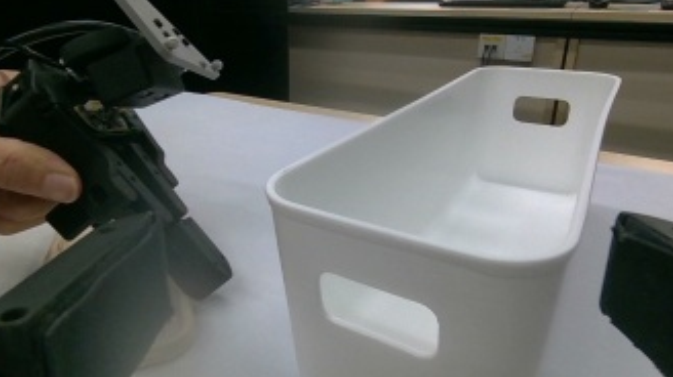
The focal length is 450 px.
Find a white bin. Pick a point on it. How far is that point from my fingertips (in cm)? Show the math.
Where the fingertips would meet: at (377, 221), depth ≈ 11.2 cm
White bin: at (427, 214), depth ≈ 30.2 cm
Ahead = object depth - fingertip depth = 30.2 - 11.2 = 19.0 cm
Right of the fingertips ≈ 4.9 cm
Down from the fingertips ≈ 0.6 cm
Total distance = sqrt(ahead^2 + right^2 + down^2) = sqrt(19.0^2 + 4.9^2 + 0.6^2) = 19.6 cm
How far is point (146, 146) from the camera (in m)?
0.254
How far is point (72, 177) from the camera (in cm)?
19.8
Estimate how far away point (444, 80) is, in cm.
157.4
